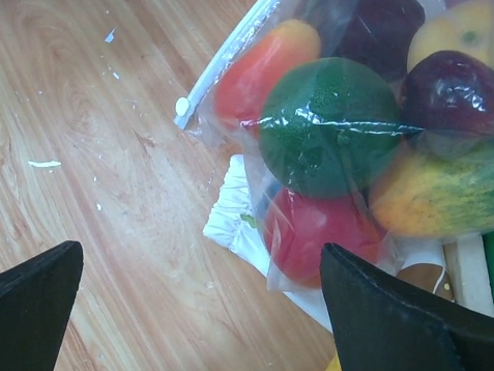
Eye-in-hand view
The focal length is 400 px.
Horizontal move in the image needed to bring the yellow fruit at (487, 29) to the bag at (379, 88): left.
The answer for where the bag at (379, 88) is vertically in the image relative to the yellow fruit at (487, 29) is down.
